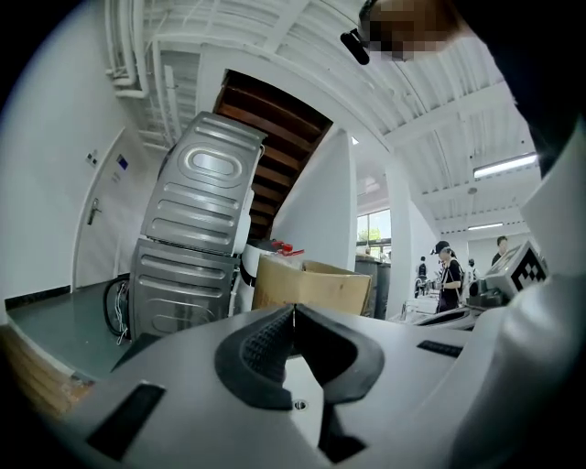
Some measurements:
Point column 337, row 216 — depth?
A) 84 inches B) 151 inches C) 47 inches D) 26 inches
-> C
Is point column 380, row 125 set back farther from the camera than point column 363, row 276?
A) Yes B) No
-> A
Compute the norm of the vector from point column 231, row 130 to point column 354, row 232.
A) 45 inches B) 31 inches
-> A
